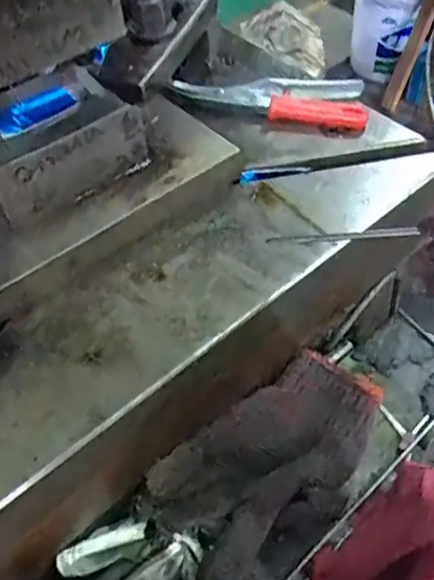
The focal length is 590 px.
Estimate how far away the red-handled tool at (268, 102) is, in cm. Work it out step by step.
Opposite edges: (167, 87), (361, 93)
True size across the line of sight ≈ 18.6 cm
Size in the image = sqrt((361 - 167)^2 + (93 - 87)^2) = 194 px
Distance from the camera = focal length * true size / size in the image = 590 * 18.6 / 194 = 56.6 cm
